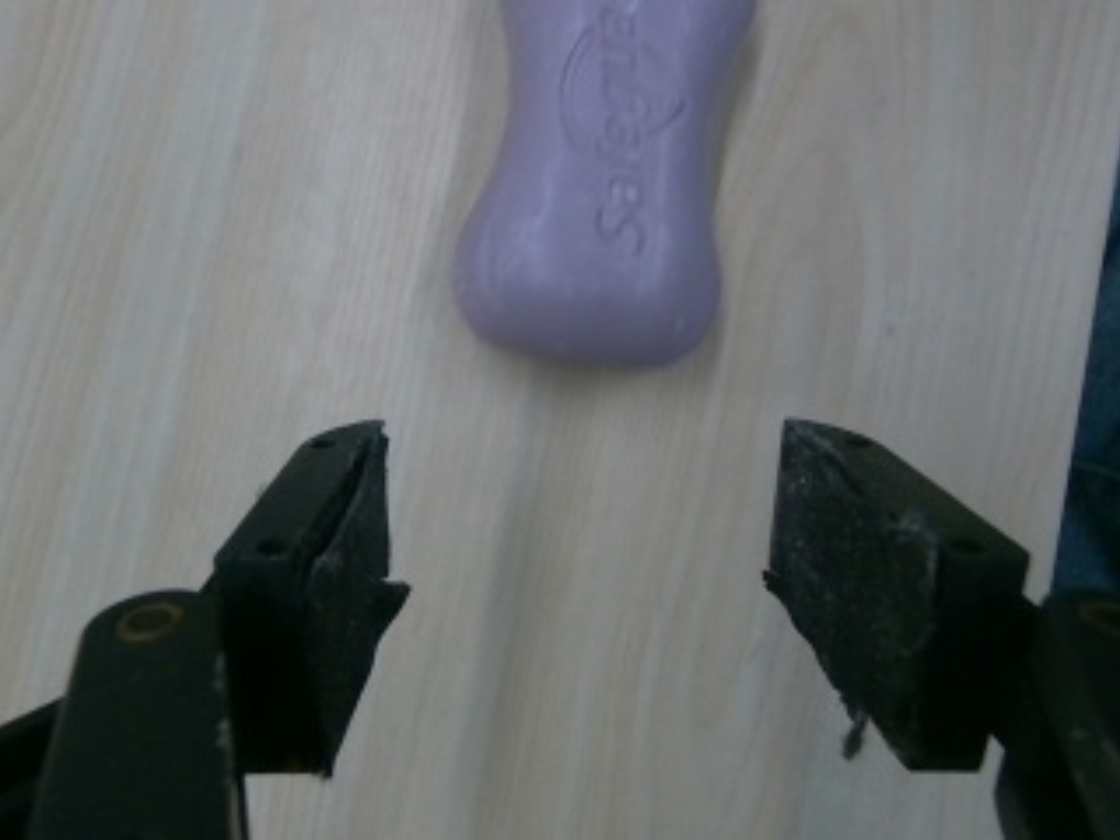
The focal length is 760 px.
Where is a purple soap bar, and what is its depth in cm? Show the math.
Position in the image: (586, 260)
Edge pixels: (497, 159), (712, 186)
Apparent size = sqrt((712 - 497)^2 + (186 - 159)^2) = 217 px
True size ≈ 4.0 cm
Distance = focal length * true size / apparent size = 760 * 4.0 / 217 = 14.0 cm
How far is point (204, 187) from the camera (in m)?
0.17
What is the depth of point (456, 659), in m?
0.16
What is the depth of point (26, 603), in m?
0.16
